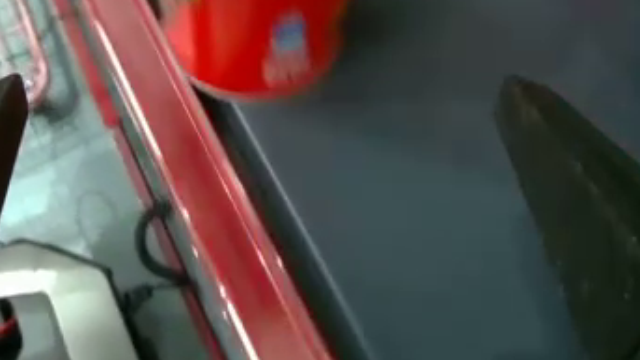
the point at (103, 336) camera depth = 881 mm
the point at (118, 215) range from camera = 1126 mm
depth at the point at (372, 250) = 200 mm
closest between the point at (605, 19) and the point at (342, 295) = the point at (342, 295)
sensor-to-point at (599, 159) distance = 104 mm
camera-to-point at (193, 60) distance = 208 mm
